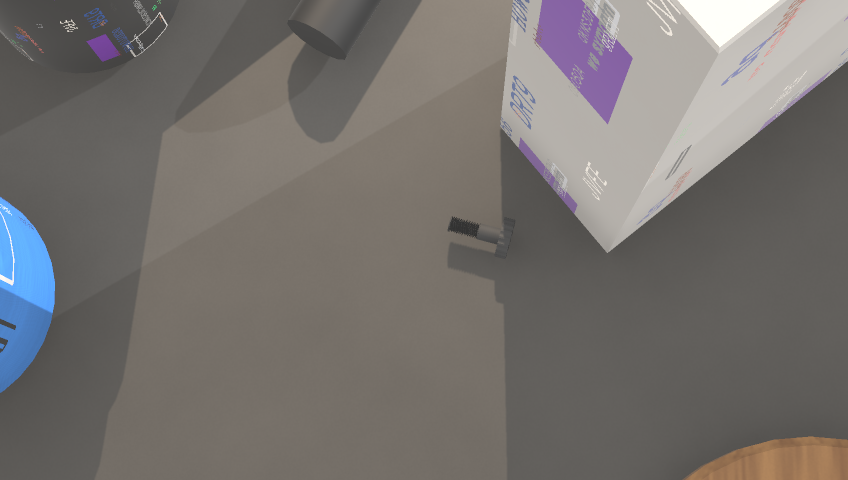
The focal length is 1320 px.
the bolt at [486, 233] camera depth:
0.464 m
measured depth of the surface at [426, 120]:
0.483 m
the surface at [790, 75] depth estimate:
0.393 m
